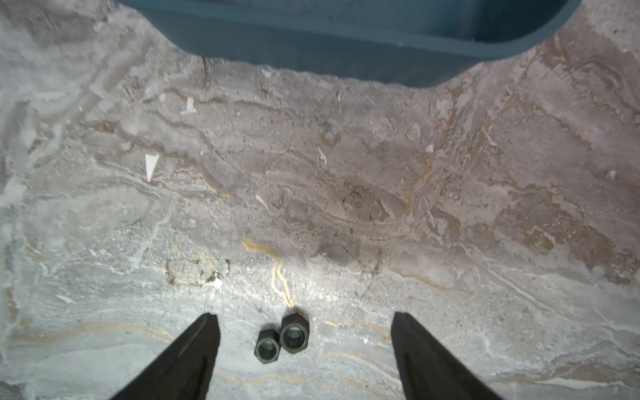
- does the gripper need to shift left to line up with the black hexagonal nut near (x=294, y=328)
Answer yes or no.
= Yes
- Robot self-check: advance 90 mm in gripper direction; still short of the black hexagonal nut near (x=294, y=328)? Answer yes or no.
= No
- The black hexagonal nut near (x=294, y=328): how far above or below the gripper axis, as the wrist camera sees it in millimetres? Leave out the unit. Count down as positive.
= 68
